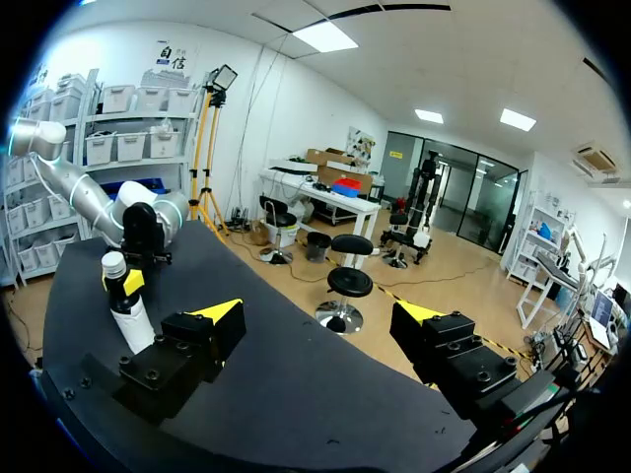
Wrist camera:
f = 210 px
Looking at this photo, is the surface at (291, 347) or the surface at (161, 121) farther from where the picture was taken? It's the surface at (161, 121).
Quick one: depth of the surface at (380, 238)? That's 306.9 cm.
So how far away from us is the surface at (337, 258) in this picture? Depth: 233.1 cm.
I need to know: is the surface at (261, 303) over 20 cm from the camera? Yes.
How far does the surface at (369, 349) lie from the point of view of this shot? About 121.2 cm from the camera.
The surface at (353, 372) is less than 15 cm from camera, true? No.
